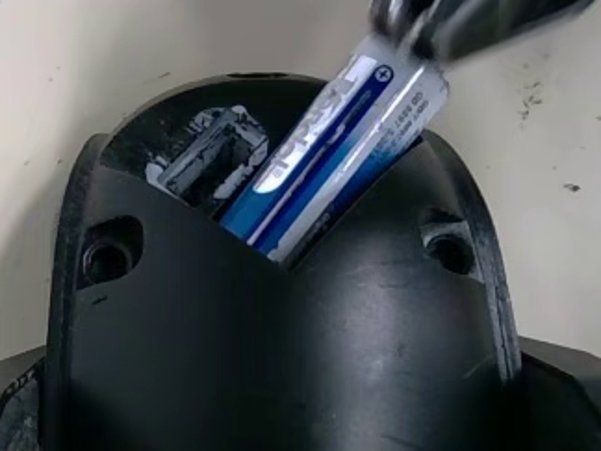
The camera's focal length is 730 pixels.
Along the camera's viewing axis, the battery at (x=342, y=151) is 3 inches out.
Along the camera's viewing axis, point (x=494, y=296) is 4 inches out.
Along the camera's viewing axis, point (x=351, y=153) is 3 inches out.
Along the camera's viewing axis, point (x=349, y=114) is 4 inches out.
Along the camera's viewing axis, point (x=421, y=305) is 3 inches out.
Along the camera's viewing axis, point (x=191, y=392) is 3 inches out.
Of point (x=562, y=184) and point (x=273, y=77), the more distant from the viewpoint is point (x=562, y=184).
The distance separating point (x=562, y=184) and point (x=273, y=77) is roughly 2 inches.
